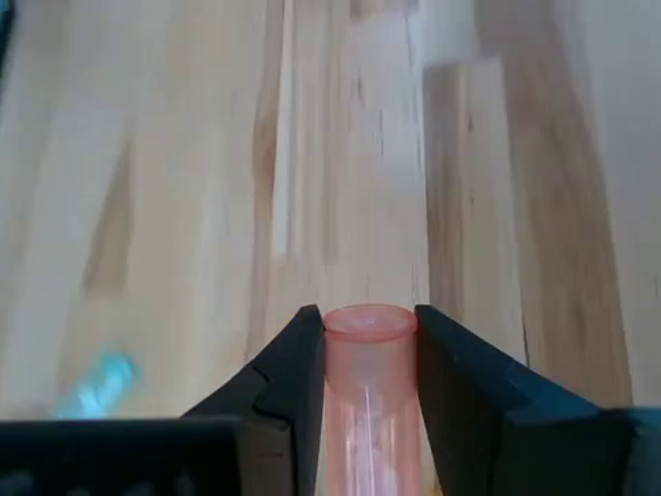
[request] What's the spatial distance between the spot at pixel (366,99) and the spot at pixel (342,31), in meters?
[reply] about 0.053 meters
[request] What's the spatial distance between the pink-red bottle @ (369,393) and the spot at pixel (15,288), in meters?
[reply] about 0.290 meters
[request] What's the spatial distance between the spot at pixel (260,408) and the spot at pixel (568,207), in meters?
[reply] about 0.210 meters
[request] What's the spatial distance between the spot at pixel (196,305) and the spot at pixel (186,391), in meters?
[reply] about 0.048 meters
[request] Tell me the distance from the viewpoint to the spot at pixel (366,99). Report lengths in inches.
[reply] about 10.3 inches
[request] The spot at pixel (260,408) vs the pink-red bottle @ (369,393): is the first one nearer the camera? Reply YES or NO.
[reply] YES
